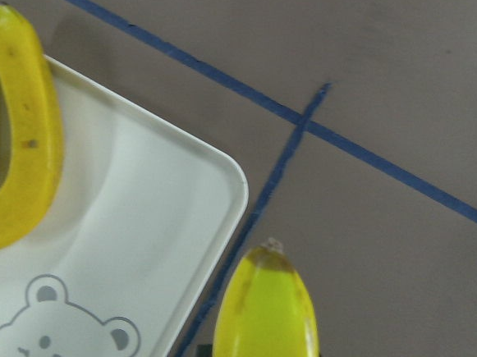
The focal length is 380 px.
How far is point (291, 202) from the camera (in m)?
0.319
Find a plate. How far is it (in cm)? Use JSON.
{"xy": [104, 281], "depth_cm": 31.3}
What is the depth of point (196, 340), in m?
0.313
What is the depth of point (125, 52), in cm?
32.5
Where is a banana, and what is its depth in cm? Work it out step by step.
Position in the image: (22, 200)
Opposite edges: (9, 244), (31, 26)
Size in the image = sqrt((31 - 9)**2 + (244 - 26)**2) = 219 px
Physical size ~ 16.4 cm
Distance = focal length * physical size / size in the image = 380 * 16.4 / 219 = 28.5 cm
